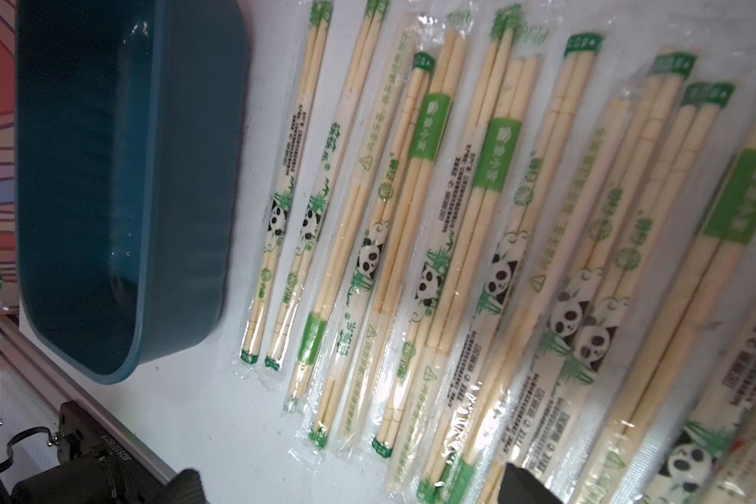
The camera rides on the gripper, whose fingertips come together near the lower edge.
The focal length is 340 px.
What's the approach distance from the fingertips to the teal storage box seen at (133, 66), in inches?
9.8 in.
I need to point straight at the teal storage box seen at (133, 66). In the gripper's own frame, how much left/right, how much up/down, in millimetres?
181 mm left; 120 mm up.
